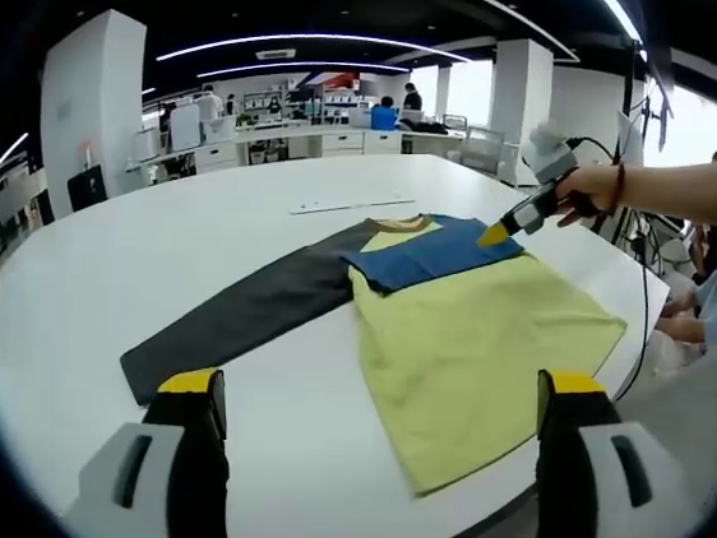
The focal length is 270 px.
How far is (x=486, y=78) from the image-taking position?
409.6 cm

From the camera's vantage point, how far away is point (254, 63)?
476.1 cm

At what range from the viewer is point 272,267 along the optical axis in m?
0.382

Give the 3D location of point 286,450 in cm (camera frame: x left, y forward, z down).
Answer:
(5.9, 17.1, 14.2)

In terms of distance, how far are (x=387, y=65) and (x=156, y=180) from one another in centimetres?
644.0

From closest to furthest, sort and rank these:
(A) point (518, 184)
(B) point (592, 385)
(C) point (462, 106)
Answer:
(B) point (592, 385) → (A) point (518, 184) → (C) point (462, 106)

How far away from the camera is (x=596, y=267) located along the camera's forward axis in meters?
0.389

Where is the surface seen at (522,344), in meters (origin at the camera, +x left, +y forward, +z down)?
(-0.183, 0.255, 0.088)

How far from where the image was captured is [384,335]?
0.908 feet

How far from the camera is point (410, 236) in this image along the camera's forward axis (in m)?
0.463

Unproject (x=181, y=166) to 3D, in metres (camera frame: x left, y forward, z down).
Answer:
(2.279, 2.711, -1.270)

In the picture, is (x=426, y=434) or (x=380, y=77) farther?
(x=380, y=77)

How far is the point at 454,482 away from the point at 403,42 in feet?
21.066

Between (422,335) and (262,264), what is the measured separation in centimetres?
25.5

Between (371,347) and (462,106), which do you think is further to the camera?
(462,106)

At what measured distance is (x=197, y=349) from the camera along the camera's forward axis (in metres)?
0.248

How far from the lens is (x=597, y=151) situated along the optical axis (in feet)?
9.122

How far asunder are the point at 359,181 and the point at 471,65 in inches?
239.78

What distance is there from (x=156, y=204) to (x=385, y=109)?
2.439 meters

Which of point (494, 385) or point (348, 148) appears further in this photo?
point (348, 148)

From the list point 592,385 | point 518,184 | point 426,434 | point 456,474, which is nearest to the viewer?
point 592,385

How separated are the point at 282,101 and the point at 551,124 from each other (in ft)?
22.056

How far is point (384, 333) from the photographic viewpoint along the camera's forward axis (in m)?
0.279
